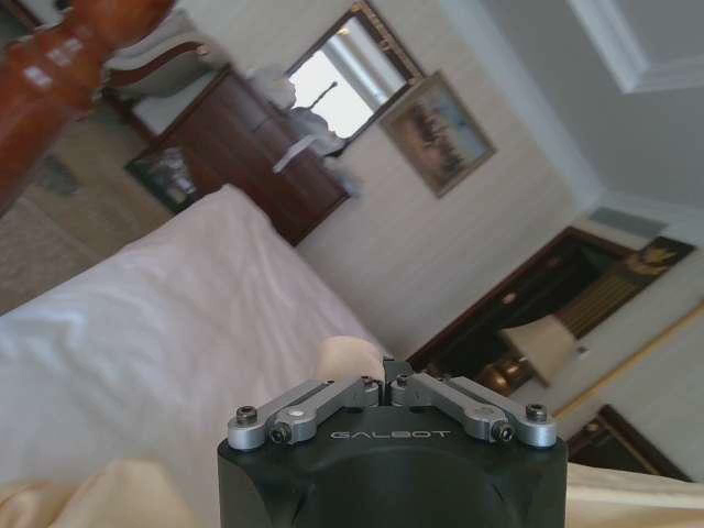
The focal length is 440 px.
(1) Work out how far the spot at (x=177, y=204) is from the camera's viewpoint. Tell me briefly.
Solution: Close to 278cm.
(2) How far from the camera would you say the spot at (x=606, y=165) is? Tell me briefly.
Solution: Maybe 338cm.
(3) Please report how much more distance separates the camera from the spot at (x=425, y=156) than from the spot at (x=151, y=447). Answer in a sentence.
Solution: Depth difference is 303cm.
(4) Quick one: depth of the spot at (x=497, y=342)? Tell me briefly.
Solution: Close to 370cm.
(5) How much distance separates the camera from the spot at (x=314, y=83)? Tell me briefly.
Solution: Maybe 323cm.
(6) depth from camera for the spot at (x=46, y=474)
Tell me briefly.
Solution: Roughly 37cm.
